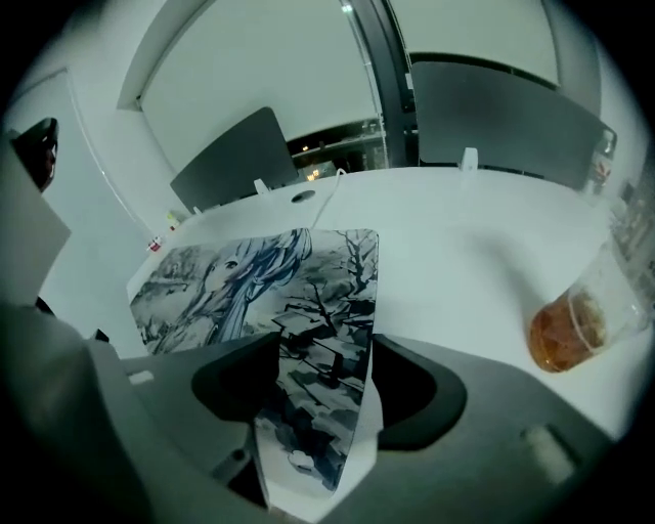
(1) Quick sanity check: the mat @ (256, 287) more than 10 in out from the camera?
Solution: no
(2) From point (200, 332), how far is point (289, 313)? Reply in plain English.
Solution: 6.0 in or so.
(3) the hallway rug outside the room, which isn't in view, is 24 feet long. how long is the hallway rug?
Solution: the hallway rug is 24 feet long.
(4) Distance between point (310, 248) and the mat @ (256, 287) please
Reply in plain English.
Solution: That's roughly 3.9 in.
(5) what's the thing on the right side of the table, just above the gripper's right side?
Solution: it's a clear plastic cup with a brown drink in it.
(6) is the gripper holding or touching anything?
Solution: it's hard to tell for sure, but its open fingers are over the printed mat and don't seem to be gripping anything.
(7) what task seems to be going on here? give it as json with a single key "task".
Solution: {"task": "handling a printed mat on a white table"}
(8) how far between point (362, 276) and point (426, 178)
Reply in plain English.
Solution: Approximately 11.3 in.
